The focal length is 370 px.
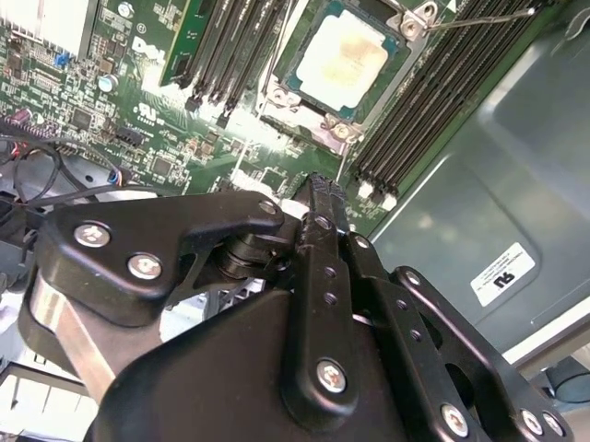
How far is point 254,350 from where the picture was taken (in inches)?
2.68

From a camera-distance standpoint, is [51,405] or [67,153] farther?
[51,405]

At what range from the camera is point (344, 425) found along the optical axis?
0.062 meters

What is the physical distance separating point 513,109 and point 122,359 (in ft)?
0.755

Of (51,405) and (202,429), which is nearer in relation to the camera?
(202,429)

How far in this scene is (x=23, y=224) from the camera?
0.220 m

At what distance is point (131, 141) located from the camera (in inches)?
9.74

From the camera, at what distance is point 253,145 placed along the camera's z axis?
24.9cm

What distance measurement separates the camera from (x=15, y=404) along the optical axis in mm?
508

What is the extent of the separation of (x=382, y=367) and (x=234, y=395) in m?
0.036

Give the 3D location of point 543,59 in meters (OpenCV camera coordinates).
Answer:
(0.141, -0.090, 0.204)

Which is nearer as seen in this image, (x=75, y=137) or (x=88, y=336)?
(x=88, y=336)

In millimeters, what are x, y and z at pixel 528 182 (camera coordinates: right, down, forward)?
(113, -18, 174)

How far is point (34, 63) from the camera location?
221 mm

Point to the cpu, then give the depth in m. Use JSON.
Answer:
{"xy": [347, 60], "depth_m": 0.210}

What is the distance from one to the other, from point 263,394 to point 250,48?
20.1 cm

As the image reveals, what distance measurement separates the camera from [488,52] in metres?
0.211

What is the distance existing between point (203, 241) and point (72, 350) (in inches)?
1.46
